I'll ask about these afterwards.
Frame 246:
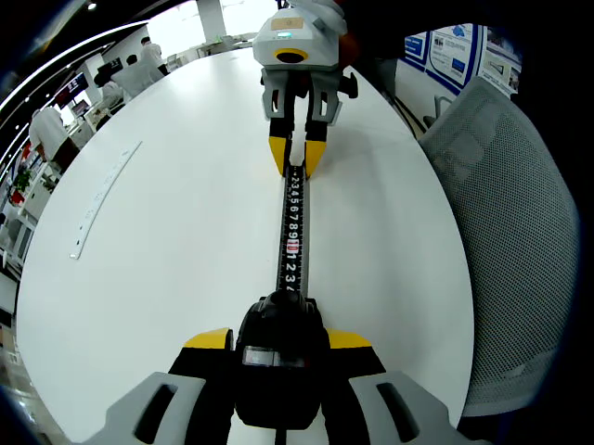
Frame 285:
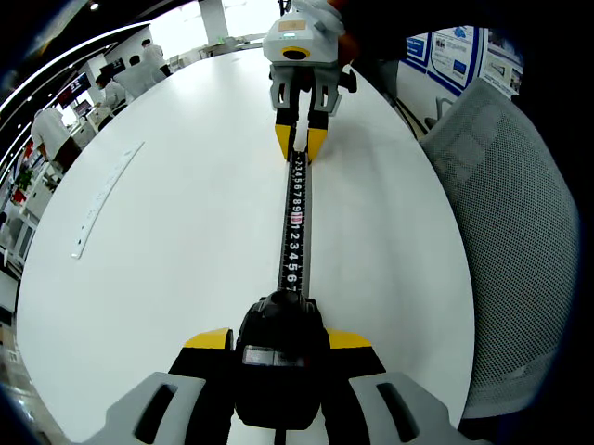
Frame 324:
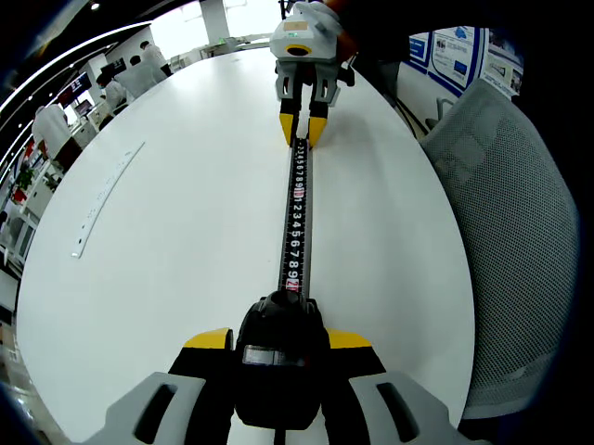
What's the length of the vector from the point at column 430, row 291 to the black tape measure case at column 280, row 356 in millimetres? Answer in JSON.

{"result_mm": 165}

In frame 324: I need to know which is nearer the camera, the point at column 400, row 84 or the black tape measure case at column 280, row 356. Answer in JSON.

{"result": "black tape measure case at column 280, row 356"}

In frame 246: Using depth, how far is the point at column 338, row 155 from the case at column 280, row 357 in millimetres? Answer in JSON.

{"result_mm": 245}

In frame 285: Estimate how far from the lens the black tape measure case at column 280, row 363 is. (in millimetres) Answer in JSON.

{"result_mm": 71}

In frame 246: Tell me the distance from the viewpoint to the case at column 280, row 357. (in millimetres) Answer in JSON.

{"result_mm": 73}

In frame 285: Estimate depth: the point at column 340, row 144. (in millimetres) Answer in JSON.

{"result_mm": 258}

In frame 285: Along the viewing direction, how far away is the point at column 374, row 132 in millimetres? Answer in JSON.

{"result_mm": 274}

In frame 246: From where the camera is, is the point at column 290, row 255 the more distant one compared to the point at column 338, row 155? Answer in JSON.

{"result": false}

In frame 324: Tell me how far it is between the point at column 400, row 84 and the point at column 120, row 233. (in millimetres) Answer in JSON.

{"result_mm": 2778}

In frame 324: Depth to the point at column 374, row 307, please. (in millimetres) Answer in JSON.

{"result_mm": 153}

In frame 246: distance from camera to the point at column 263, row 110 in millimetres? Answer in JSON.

{"result_mm": 330}

